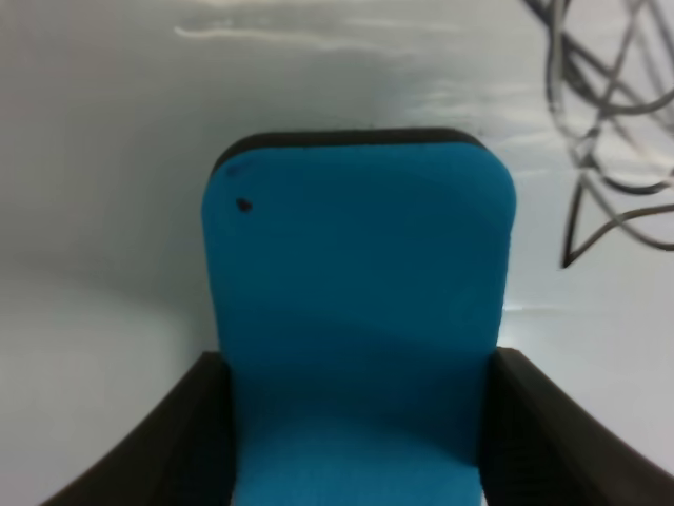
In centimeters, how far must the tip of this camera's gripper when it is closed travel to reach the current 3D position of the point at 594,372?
5.8

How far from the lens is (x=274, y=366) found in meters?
0.111

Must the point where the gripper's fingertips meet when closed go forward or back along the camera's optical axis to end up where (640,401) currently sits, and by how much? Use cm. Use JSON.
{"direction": "forward", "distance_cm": 2.5}

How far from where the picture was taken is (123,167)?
125 millimetres

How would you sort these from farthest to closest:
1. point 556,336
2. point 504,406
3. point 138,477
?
1. point 556,336
2. point 504,406
3. point 138,477

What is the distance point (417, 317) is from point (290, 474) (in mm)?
38

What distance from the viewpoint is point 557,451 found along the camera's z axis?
8.6 centimetres

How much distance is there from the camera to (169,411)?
9.4 centimetres

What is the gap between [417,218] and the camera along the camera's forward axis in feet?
0.338

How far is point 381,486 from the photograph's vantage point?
0.391ft

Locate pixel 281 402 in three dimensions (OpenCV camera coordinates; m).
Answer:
(-0.009, 0.026, 0.113)

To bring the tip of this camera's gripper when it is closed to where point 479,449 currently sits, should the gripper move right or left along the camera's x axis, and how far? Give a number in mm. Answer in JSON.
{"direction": "right", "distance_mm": 22}

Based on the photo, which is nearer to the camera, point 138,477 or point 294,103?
point 138,477

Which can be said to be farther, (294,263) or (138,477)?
(294,263)

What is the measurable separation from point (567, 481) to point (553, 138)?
7.0 cm

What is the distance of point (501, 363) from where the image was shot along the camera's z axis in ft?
0.363

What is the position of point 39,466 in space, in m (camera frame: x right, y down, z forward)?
(-0.066, 0.047, 0.143)

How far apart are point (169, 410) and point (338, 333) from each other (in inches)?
1.21

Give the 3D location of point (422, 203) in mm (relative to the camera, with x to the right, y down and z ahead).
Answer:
(14, -9, 102)

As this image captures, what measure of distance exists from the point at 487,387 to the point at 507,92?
0.057 meters

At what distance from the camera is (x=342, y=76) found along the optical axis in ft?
0.396

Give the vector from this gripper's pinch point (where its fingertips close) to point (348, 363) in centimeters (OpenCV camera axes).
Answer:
(-0.2, -1.2, -0.9)

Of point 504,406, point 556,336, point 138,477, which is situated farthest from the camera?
point 556,336

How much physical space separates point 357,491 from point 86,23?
0.099m

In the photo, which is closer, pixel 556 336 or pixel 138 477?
pixel 138 477

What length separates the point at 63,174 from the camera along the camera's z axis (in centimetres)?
12.5

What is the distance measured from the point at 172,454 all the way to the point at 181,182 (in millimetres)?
60
